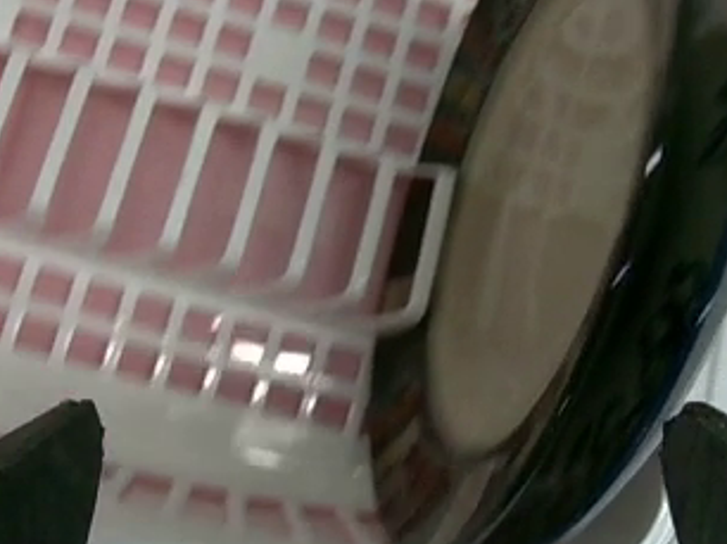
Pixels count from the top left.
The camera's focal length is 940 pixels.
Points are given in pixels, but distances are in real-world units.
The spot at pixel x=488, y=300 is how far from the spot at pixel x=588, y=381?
Looks like 8.7 cm.

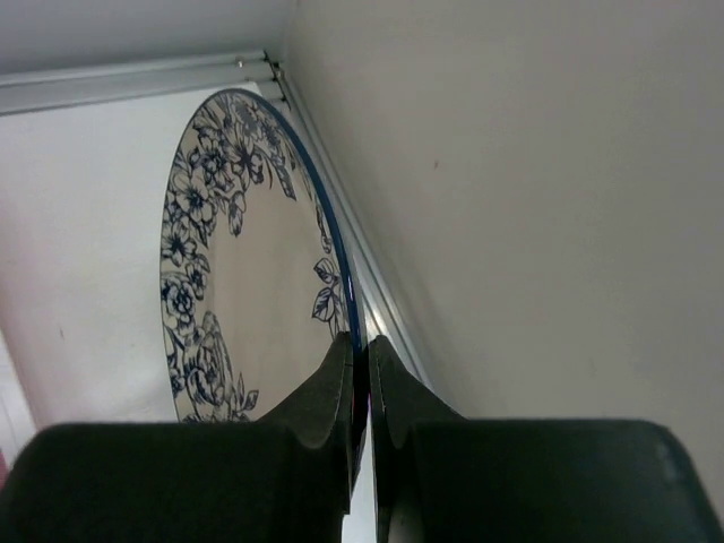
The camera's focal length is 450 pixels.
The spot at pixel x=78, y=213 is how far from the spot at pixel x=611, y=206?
Looks like 45.3 cm.

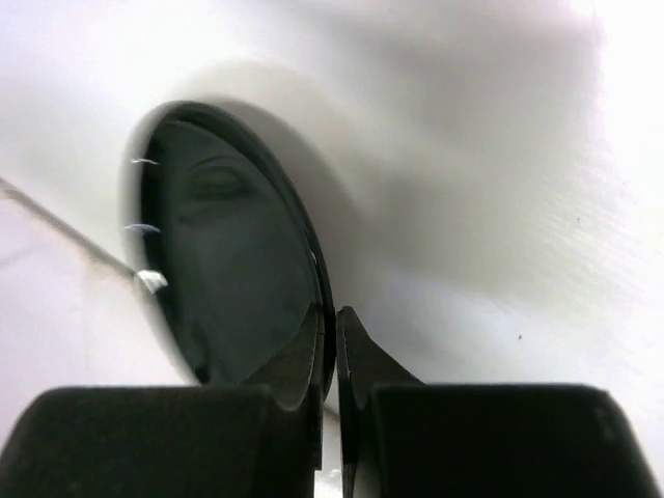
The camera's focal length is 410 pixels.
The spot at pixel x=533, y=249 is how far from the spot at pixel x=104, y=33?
Looks like 21.4 cm.

